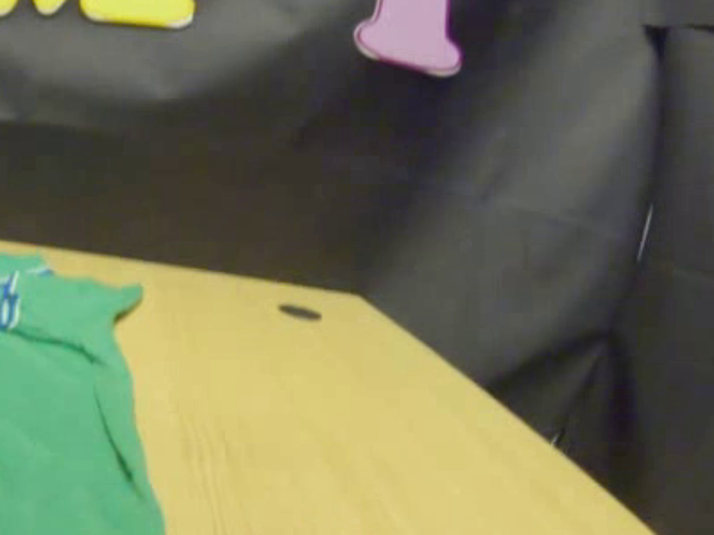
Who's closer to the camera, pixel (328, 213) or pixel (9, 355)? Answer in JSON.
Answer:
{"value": "pixel (9, 355)"}
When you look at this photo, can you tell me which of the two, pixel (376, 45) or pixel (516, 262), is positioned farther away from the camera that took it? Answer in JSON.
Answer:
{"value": "pixel (516, 262)"}
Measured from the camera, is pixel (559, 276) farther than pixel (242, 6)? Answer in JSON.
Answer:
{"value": true}
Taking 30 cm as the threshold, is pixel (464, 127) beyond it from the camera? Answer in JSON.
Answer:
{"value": true}
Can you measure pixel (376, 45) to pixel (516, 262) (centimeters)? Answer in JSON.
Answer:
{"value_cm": 39}
